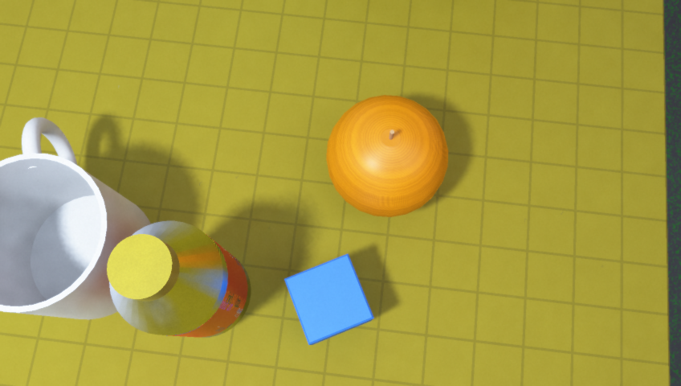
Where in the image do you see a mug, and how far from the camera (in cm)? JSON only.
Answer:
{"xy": [58, 231], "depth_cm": 41.8}

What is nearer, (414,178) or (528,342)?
(414,178)

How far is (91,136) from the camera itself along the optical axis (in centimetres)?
44.0

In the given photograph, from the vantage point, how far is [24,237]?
404 mm

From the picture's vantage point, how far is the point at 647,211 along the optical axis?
42.2 centimetres

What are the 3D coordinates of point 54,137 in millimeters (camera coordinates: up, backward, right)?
(36, -392, -187)

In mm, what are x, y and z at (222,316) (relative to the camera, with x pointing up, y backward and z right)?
(-71, -347, -68)

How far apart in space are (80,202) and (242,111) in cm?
13.1

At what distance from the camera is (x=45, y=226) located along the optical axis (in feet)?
1.375

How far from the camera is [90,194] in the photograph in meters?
0.421

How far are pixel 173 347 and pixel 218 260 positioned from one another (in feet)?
0.390

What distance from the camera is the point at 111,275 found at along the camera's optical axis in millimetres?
275

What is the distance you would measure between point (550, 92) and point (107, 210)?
317 millimetres

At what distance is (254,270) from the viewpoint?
41.4 cm

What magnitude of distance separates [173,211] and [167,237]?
127 millimetres

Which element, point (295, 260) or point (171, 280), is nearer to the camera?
point (171, 280)

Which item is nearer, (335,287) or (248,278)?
(335,287)

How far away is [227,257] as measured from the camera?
0.346 m
